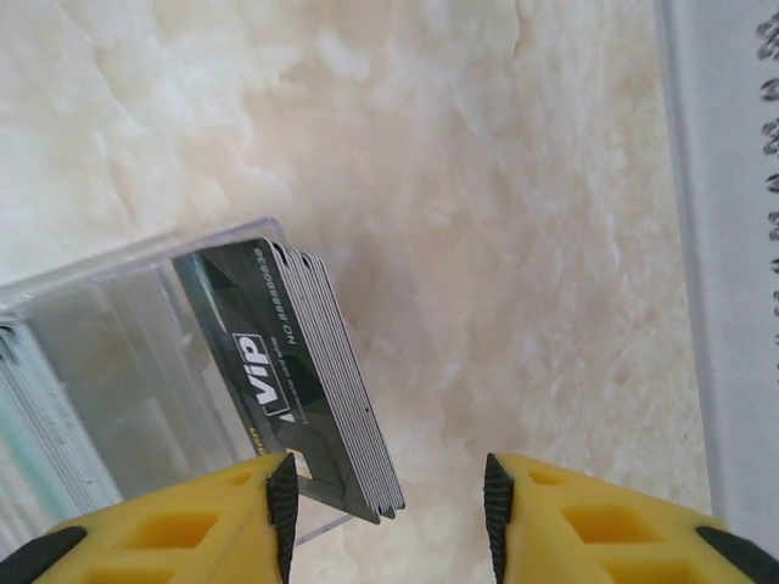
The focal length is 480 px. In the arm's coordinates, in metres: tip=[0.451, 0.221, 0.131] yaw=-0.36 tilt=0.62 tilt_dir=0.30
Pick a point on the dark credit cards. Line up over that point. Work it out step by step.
Dark credit cards: pixel (298, 365)
Going straight down, the gripper lands at: (310, 411)
Gap right in the picture ~ -0.003 m
Gap up in the picture ~ 0.013 m
Picture right, in the arm's axes = (cos(yaw), sin(yaw)) = (cos(-0.36), sin(-0.36)) = (0.936, -0.352)
Picture up, in the arm's axes = (-sin(yaw), cos(yaw)) = (0.352, 0.936)
Move = gap right * picture right + gap up * picture up = -0.003 * (0.936, -0.352) + 0.013 * (0.352, 0.936) = (0.002, 0.013) m
Goal = tip + move = (0.451, 0.221) + (0.002, 0.013) = (0.453, 0.234) m
Length of the move = sqrt(0.002**2 + 0.013**2) = 0.013 m
Lined up before the move (within 0.02 m)? 0.013 < 0.02, so yes
